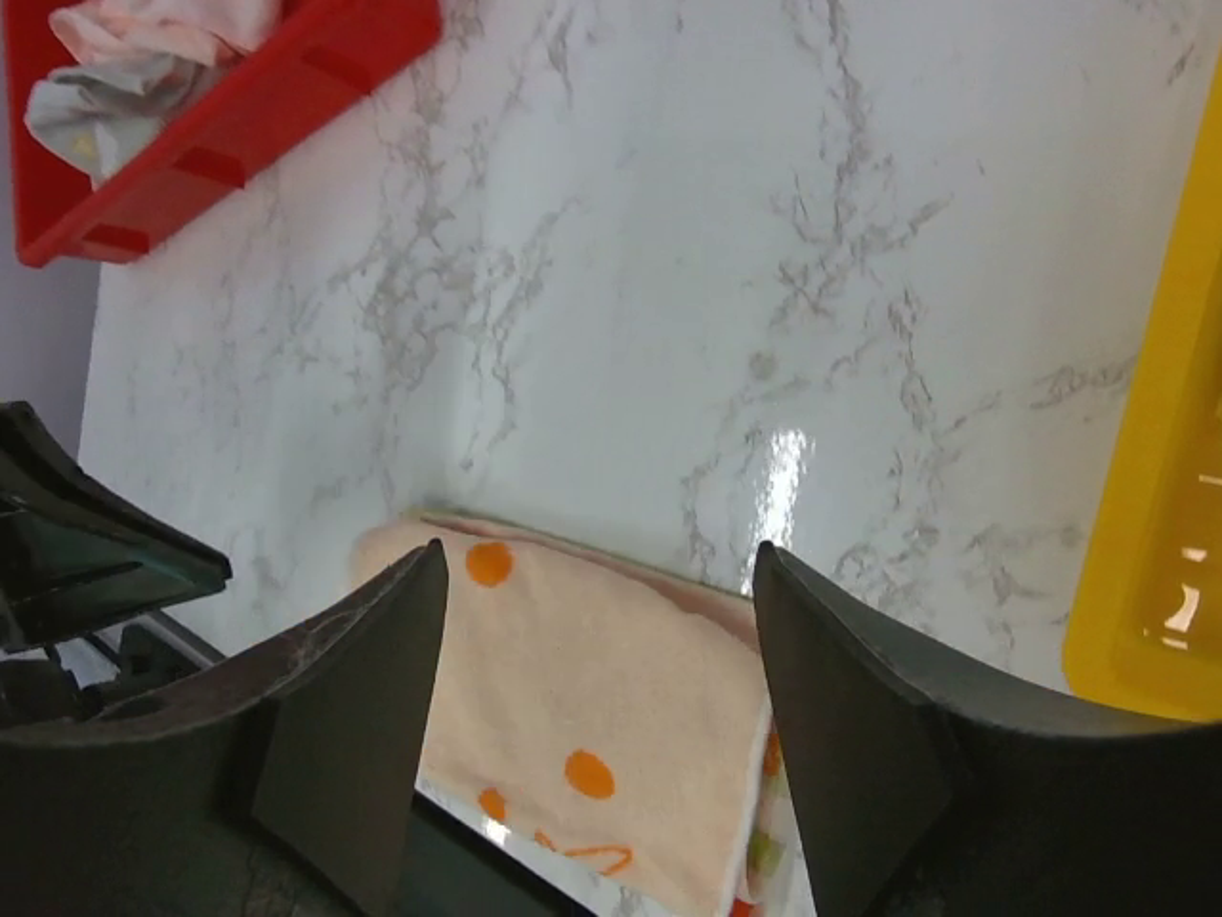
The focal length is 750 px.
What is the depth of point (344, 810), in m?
0.092
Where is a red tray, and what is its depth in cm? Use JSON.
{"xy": [333, 48], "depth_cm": 42.2}
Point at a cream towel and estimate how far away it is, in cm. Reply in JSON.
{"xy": [600, 721], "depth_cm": 36.4}
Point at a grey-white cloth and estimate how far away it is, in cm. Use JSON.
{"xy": [96, 113], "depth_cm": 52.2}
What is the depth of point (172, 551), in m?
0.348
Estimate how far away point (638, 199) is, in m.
0.365
